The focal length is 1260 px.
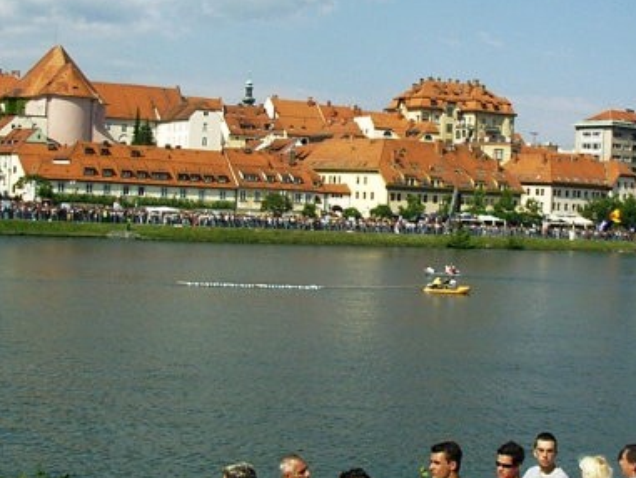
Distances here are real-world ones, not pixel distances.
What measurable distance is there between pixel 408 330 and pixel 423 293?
16.6 metres

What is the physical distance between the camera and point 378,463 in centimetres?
2192

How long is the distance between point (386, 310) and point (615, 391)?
67.3ft

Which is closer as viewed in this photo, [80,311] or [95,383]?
[95,383]

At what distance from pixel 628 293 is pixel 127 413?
45.4 meters

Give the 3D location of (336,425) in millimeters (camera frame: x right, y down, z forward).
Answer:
(370, 3755, 25436)

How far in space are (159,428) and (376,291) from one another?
1464 inches

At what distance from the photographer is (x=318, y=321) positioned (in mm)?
45548

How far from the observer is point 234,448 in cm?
2279

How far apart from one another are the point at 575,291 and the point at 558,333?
68.2 feet

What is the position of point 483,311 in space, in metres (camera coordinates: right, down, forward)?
(7.03, 3.09, 53.53)

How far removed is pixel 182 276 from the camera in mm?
62420

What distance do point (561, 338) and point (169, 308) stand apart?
14441 millimetres

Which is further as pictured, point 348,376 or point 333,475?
point 348,376

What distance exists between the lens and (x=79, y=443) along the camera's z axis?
22674 mm

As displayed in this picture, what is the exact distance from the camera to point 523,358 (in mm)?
38417

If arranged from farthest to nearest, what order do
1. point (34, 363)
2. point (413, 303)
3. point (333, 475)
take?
point (413, 303) → point (34, 363) → point (333, 475)

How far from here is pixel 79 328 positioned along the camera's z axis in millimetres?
40184

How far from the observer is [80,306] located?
46426 millimetres

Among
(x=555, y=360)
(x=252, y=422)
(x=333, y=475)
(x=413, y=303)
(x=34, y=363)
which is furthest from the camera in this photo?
(x=413, y=303)

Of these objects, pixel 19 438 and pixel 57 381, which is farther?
pixel 57 381

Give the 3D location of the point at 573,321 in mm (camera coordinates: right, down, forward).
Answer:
(10255, 3318, 50546)

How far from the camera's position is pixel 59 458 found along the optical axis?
2147 cm
